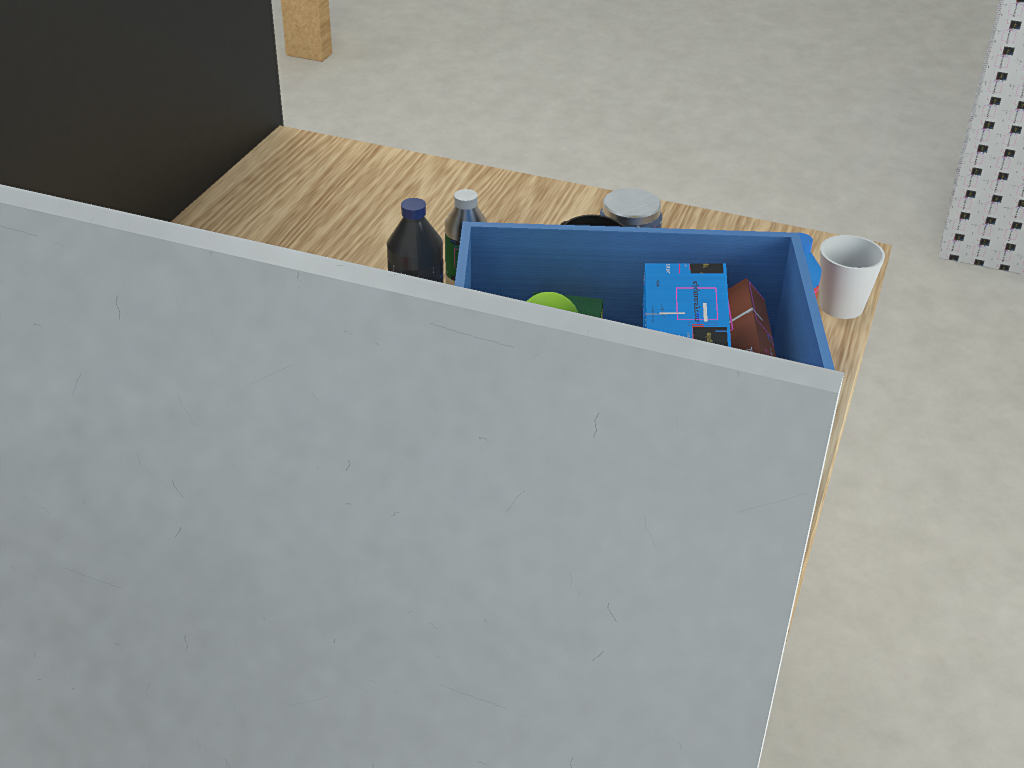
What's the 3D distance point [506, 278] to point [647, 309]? ~0.24 m
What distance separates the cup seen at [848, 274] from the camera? ~1.66 m
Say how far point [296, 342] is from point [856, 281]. ~1.01 m
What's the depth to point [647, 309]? ~1.42 m
